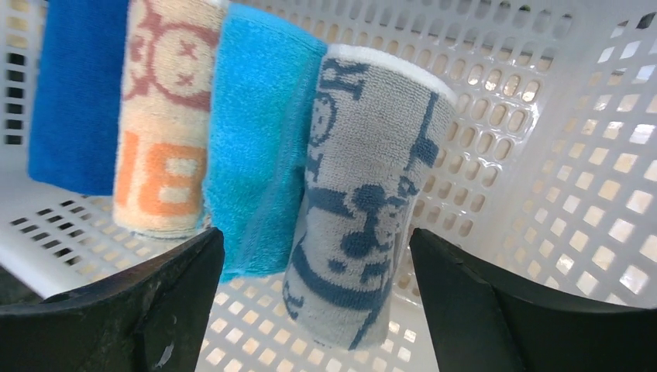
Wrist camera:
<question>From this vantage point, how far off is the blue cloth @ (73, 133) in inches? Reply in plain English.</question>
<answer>The depth at the blue cloth @ (73, 133) is 7.6 inches.</answer>
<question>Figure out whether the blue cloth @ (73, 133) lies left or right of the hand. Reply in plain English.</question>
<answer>To grasp the blue cloth @ (73, 133), the jaws have to slide left.</answer>
